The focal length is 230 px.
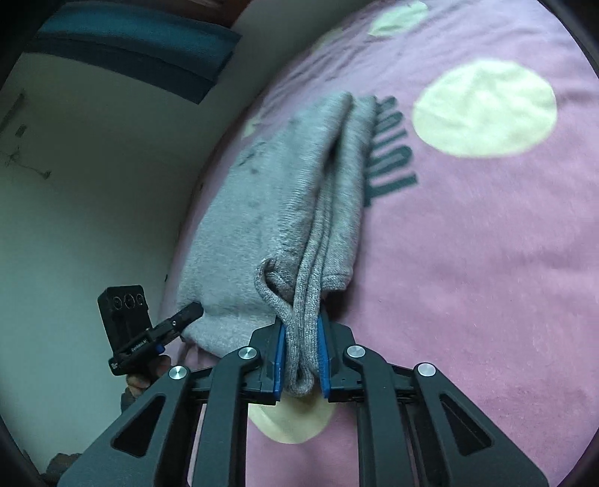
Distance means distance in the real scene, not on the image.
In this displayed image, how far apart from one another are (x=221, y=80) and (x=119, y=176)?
2.451 ft

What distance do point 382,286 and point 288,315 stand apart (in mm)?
52

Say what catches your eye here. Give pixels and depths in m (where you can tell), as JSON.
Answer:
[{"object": "wall", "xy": [94, 169]}, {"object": "bed cover", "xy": [487, 244], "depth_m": 0.078}]

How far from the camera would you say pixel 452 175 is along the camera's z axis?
101 mm

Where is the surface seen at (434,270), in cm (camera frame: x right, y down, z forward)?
(6.2, 0.8, 9.7)

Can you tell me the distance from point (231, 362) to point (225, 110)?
0.955 m

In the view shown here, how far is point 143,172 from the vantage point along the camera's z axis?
95.7cm

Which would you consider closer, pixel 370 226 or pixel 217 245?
pixel 370 226

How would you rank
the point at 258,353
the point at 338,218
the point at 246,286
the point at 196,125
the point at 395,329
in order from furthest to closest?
1. the point at 196,125
2. the point at 246,286
3. the point at 338,218
4. the point at 395,329
5. the point at 258,353

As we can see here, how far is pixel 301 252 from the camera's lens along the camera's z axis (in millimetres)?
117

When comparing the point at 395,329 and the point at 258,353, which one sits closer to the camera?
the point at 258,353

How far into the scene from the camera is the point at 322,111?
17.1 cm

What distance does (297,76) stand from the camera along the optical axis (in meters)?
0.406

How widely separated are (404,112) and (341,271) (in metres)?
0.135

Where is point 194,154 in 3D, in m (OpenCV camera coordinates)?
(-0.555, -0.509, 1.011)

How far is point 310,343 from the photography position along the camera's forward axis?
0.325ft

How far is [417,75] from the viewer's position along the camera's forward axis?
13.9cm

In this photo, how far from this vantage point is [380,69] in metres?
0.184
